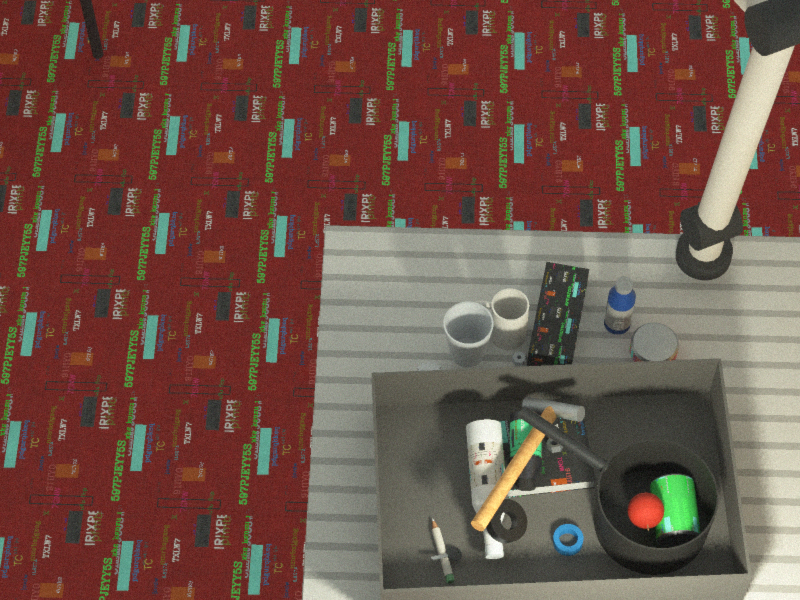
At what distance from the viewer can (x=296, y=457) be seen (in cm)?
438.9

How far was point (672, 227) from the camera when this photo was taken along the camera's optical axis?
4685 mm

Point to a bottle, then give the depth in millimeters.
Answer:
[485, 470], 3284 millimeters

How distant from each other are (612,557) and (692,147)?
174.6cm

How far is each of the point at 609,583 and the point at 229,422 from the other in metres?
1.479

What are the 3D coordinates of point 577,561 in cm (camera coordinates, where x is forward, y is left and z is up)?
(329.8, -29.9, -44.0)

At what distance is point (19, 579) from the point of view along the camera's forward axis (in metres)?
4.248

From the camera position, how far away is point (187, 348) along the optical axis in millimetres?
4530

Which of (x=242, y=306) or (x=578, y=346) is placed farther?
(x=242, y=306)

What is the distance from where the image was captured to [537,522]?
3.334m

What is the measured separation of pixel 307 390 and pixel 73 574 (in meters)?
0.669

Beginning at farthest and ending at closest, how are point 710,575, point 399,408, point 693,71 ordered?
point 693,71 > point 399,408 > point 710,575

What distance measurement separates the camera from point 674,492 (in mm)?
3275

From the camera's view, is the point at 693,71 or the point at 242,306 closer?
the point at 242,306

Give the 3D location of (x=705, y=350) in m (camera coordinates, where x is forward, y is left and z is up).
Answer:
(3.501, -0.546, -0.090)

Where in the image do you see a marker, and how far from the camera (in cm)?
(441, 552), 329.3 cm

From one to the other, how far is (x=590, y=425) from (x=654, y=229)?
4.412 ft

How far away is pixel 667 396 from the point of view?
3.452m

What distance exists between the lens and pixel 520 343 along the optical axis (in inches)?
137.78
